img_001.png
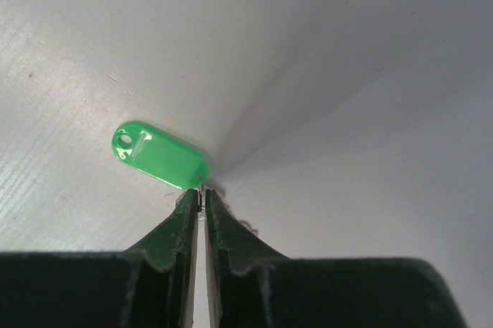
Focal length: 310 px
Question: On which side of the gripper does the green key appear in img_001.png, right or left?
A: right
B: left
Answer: B

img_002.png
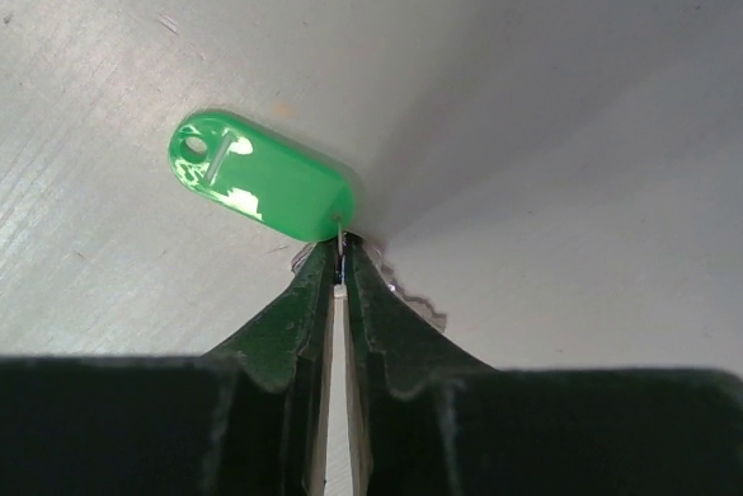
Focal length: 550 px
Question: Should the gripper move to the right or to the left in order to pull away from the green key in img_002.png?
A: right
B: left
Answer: A

